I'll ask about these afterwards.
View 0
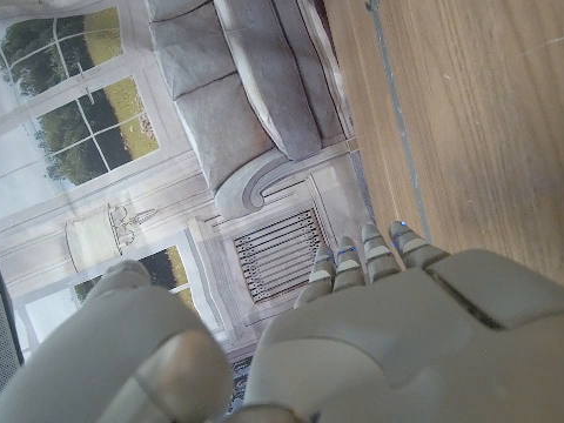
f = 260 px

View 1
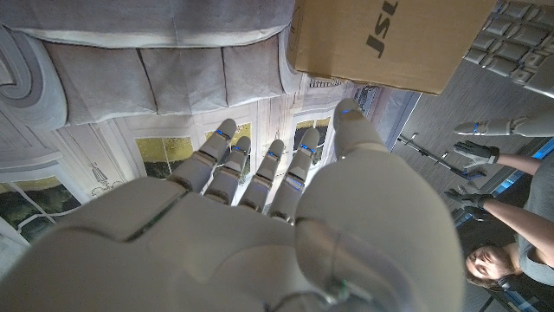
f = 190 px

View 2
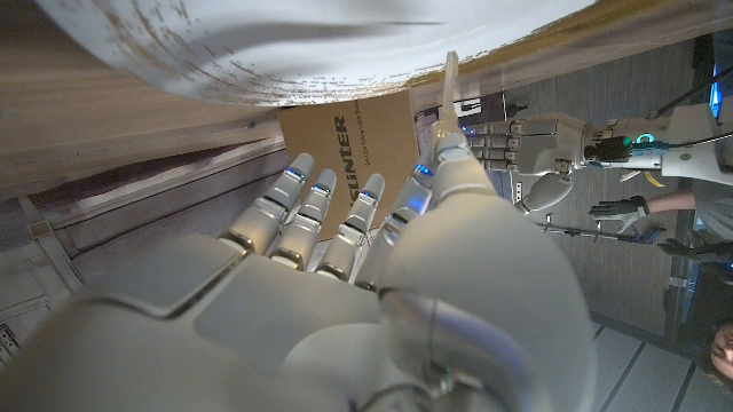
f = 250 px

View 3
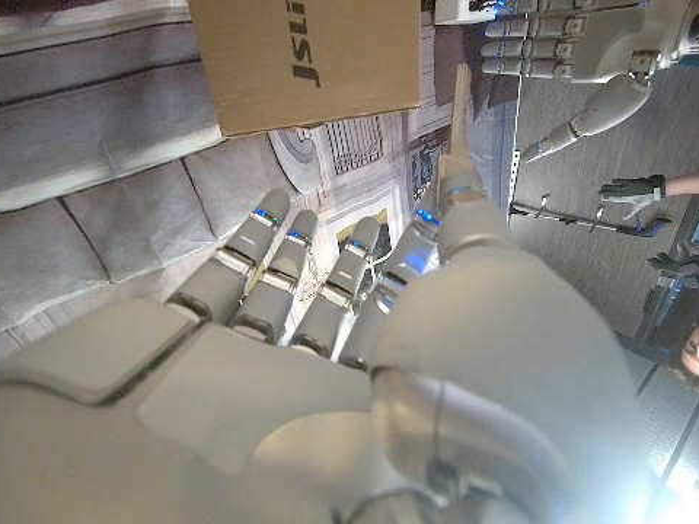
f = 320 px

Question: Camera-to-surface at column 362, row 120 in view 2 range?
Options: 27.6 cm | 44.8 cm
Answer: 27.6 cm

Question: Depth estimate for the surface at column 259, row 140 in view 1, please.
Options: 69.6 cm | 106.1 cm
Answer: 69.6 cm

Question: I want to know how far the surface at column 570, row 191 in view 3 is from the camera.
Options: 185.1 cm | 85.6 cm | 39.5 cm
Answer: 185.1 cm

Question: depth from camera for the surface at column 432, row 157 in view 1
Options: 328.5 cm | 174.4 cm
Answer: 174.4 cm

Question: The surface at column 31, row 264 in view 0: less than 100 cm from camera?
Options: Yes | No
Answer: Yes

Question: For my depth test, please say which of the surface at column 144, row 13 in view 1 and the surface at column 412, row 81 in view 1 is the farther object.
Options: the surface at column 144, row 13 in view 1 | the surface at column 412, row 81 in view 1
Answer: the surface at column 144, row 13 in view 1

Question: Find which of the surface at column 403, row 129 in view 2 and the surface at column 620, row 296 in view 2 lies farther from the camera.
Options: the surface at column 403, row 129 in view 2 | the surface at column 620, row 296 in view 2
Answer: the surface at column 620, row 296 in view 2

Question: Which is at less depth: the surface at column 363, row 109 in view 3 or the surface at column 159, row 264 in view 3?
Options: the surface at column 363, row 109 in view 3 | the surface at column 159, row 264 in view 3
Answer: the surface at column 363, row 109 in view 3

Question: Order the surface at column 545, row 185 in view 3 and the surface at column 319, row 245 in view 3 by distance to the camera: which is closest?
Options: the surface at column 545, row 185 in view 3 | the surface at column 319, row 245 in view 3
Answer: the surface at column 319, row 245 in view 3

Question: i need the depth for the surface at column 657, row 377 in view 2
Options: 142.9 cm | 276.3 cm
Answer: 142.9 cm

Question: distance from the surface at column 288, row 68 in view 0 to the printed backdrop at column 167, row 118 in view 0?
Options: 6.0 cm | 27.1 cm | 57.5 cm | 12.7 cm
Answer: 27.1 cm

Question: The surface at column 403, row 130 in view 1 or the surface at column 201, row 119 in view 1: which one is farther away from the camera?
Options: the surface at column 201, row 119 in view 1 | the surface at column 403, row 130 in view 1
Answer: the surface at column 403, row 130 in view 1

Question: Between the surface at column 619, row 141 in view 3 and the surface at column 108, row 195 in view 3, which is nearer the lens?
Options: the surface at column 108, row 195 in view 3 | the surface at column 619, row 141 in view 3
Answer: the surface at column 108, row 195 in view 3

